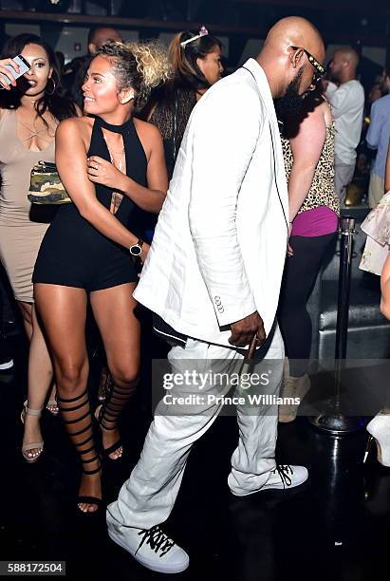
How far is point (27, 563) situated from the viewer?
235cm

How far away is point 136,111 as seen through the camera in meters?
2.66

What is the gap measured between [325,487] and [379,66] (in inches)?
349

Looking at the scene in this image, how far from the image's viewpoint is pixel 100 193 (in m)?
2.53

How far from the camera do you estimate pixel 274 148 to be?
2.21m

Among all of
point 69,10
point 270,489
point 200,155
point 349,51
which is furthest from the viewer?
point 69,10

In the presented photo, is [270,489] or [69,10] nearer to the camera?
[270,489]

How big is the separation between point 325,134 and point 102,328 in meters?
1.34

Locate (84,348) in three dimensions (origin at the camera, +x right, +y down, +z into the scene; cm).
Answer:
(-41, 22, 258)

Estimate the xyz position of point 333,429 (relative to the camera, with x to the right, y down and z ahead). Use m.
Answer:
(0.65, 0.66, 3.30)

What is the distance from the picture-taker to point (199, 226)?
2.00 metres

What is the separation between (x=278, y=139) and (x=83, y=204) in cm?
73

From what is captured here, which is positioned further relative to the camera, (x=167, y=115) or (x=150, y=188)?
(x=167, y=115)

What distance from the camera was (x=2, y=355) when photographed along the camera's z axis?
4.16m

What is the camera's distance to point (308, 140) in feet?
10.0

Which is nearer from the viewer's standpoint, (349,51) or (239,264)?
(239,264)

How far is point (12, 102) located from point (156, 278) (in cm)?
132

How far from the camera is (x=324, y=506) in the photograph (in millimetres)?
2719

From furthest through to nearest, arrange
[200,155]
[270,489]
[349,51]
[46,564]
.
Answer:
[349,51] > [270,489] > [46,564] > [200,155]

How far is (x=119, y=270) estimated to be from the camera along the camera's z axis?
103 inches

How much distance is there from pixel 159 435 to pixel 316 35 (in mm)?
1374

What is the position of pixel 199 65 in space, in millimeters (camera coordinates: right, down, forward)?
(24, -1157, 3588)

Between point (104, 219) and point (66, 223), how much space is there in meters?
0.16
